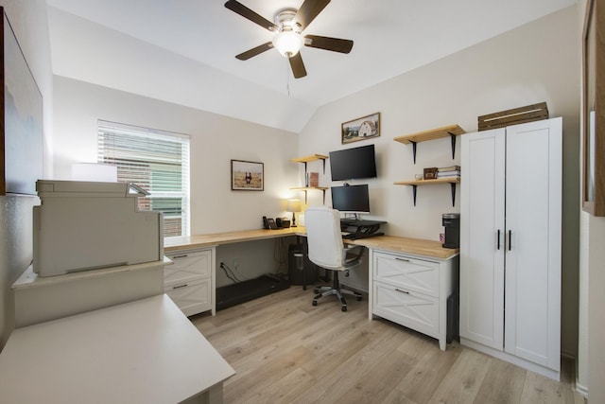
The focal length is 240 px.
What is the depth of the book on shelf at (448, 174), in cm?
238.1
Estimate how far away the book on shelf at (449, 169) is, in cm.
236.7
